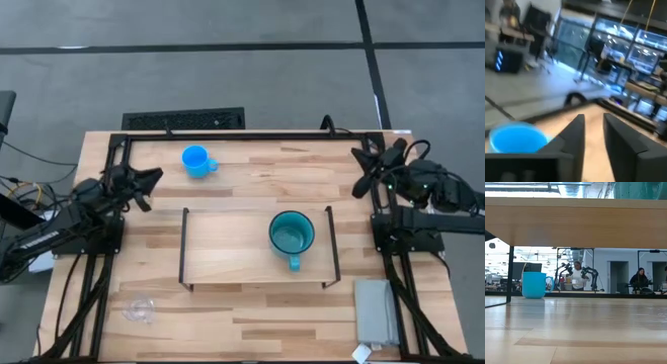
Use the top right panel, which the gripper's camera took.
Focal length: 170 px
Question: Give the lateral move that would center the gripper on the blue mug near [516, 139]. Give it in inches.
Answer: 5 in to the left or so.

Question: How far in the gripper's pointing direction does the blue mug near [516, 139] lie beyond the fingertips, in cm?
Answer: Around 14 cm forward.

